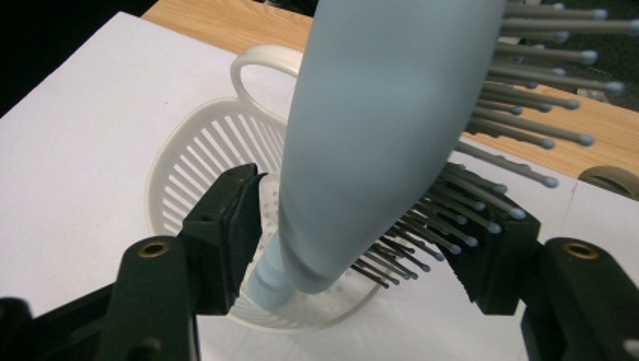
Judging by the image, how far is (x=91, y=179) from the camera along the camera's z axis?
29.6 centimetres

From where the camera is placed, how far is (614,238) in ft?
0.704

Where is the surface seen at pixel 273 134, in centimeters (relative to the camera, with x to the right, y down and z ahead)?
(-2.8, -2.8, 19.9)

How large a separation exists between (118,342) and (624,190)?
12.99 inches

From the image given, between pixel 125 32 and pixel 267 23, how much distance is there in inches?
6.69

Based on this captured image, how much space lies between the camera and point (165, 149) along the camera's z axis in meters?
0.182

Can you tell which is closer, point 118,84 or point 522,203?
point 522,203

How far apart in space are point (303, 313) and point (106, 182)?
21.6cm

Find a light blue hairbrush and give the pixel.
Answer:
[362, 128]

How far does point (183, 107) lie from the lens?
0.321m

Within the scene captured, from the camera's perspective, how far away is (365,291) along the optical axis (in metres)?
0.218

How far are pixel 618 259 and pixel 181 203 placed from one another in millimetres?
277

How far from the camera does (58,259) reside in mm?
264

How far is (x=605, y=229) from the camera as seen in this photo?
0.218 metres

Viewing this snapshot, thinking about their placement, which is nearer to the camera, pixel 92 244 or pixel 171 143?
pixel 171 143

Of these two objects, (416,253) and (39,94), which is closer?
(416,253)

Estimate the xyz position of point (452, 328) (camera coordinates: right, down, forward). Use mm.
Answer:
(84, 93, 204)

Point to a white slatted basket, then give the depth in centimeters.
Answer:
(187, 161), 19.8 centimeters

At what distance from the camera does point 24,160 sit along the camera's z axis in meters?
0.318
